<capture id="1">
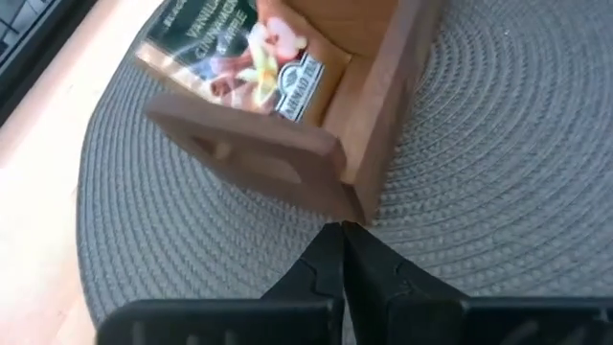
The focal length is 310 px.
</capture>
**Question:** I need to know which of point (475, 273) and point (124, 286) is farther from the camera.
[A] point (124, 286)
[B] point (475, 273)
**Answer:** A

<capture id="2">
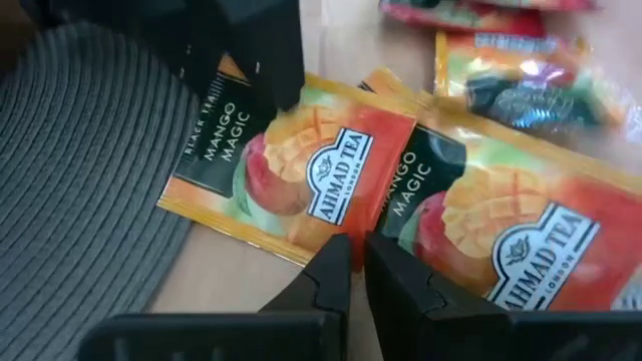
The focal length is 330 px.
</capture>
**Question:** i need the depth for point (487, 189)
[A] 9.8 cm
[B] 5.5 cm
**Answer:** A

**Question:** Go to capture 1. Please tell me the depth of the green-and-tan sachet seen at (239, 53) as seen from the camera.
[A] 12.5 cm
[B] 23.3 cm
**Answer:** A

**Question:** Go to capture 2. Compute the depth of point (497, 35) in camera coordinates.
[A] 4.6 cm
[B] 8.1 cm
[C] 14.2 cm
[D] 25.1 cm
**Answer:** C

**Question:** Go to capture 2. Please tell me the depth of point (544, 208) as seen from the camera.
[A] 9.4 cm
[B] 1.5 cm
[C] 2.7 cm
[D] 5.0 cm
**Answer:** A

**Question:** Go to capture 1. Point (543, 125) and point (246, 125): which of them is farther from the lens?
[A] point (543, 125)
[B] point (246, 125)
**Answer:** A

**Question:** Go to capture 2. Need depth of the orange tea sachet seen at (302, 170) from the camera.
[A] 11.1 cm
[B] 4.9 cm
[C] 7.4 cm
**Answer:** A

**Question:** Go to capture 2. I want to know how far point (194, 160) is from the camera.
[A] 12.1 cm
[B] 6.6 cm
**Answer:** A

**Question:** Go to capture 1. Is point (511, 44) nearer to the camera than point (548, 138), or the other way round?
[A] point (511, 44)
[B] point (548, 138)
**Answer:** B

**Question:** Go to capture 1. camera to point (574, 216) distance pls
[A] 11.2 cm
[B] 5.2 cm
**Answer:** A

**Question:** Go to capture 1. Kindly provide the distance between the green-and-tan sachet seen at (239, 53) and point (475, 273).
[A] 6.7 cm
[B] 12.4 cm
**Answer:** B

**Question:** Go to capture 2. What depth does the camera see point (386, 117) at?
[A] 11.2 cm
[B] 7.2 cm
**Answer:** A

